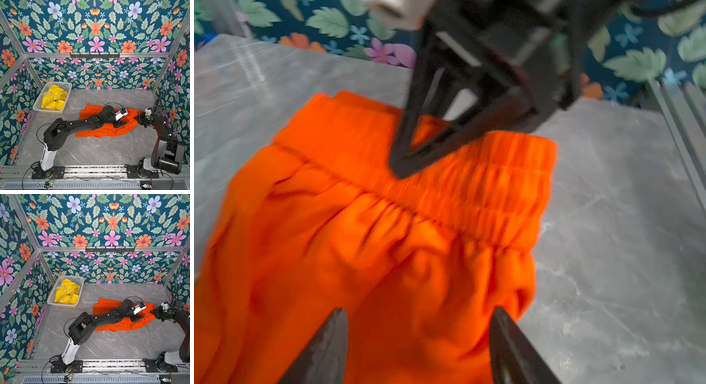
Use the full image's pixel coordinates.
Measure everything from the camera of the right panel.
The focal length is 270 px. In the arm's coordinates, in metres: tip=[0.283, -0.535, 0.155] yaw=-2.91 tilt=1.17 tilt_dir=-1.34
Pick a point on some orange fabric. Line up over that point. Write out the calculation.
Orange fabric: at (383, 242)
Where the gripper would land: (413, 371)
Gap right in the image ≈ -0.018 m
Gap up in the image ≈ 0.044 m
Image right, in the arm's axes = (cos(yaw), sin(yaw)) = (cos(-2.91), sin(-2.91)) = (-0.973, -0.230)
Image up, in the arm's axes = (-sin(yaw), cos(yaw)) = (0.230, -0.973)
Move = gap right * image right + gap up * image up = -0.018 * (-0.973, -0.230) + 0.044 * (0.230, -0.973) = (0.028, -0.039) m
New position = tip + move = (0.283, -0.535) + (0.028, -0.039) = (0.311, -0.574) m
Length of the move = sqrt(0.028^2 + (-0.039)^2) = 0.048 m
Already lined up (within 0.02 m)? 0.048 >= 0.02, so no
